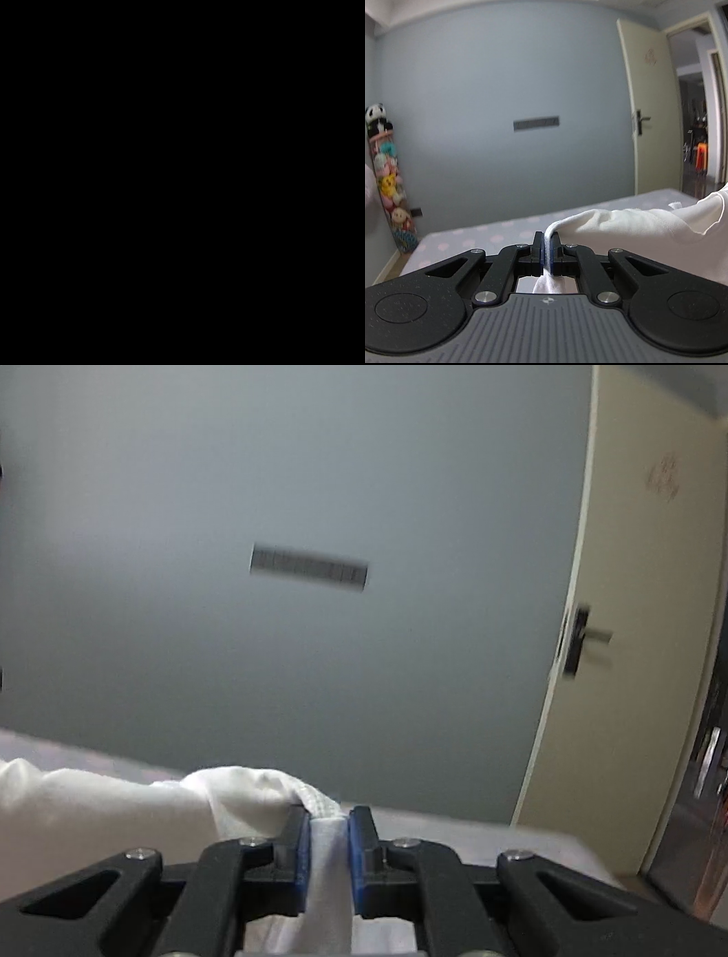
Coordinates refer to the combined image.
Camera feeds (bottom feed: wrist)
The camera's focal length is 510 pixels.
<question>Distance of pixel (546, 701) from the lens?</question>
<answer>177 centimetres</answer>
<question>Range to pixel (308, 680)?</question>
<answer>177 centimetres</answer>
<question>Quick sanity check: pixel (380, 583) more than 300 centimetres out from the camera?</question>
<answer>no</answer>
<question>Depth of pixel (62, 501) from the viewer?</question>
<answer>168 centimetres</answer>
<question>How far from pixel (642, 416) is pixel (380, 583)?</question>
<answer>124 centimetres</answer>
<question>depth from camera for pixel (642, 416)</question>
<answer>162 centimetres</answer>
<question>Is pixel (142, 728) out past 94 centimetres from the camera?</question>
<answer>yes</answer>
